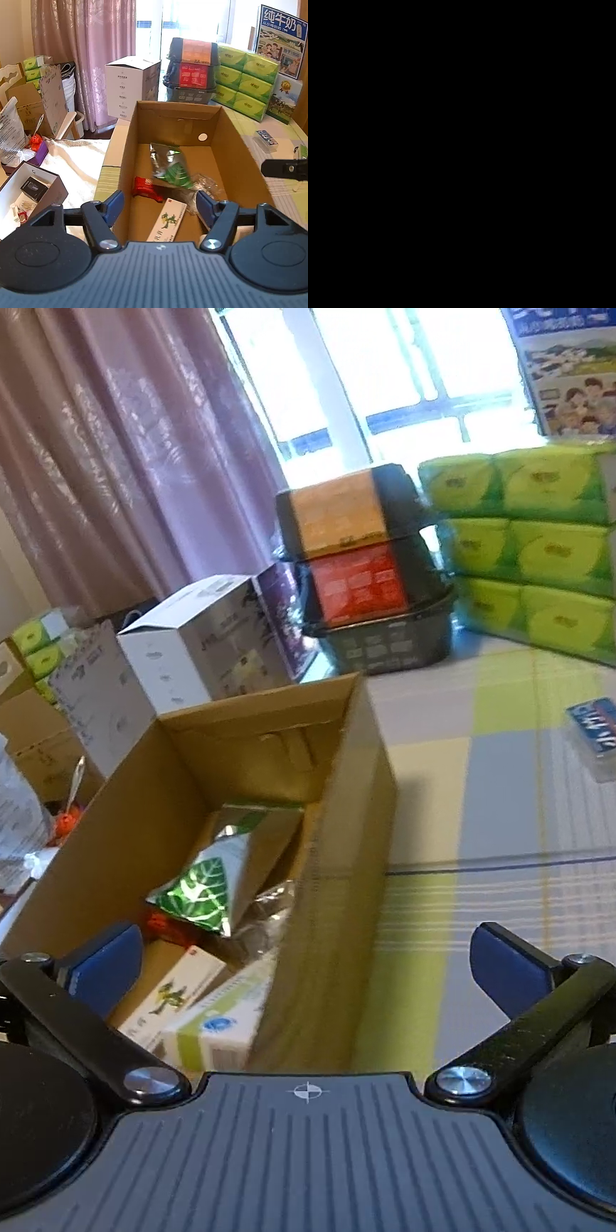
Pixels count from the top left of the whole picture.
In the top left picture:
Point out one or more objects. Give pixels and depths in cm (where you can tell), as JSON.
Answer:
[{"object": "red packet", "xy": [146, 185], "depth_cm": 34.5}, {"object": "green foil packet", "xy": [171, 166], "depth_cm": 33.7}, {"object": "crumpled clear wrapper", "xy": [203, 187]}, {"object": "open cardboard box", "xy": [232, 151], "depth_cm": 34.3}, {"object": "blue card case", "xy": [267, 140], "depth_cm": 47.0}, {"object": "long white carton", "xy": [167, 220], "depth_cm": 28.9}]

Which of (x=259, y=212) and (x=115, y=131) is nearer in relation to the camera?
(x=259, y=212)

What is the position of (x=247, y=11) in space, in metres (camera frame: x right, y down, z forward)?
(0.724, -1.113, 0.885)

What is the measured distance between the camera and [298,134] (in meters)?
0.565

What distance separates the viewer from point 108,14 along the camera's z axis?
1.079 m

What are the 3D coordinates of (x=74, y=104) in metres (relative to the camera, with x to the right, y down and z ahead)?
(-0.768, -0.468, 1.540)

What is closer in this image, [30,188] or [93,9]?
[30,188]

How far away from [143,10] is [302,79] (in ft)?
4.611

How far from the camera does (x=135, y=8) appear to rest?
102.5cm

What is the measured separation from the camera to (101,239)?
0.063 metres

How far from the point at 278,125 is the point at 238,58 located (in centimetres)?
32.9

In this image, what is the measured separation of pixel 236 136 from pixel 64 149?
2.707 feet

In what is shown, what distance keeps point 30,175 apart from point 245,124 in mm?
927

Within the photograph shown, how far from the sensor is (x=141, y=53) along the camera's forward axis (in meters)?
1.490

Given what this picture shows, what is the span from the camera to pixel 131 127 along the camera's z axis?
1.057 feet

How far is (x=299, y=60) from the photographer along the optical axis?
1.517 feet

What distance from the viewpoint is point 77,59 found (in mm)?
1267

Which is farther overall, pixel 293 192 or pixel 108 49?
pixel 108 49
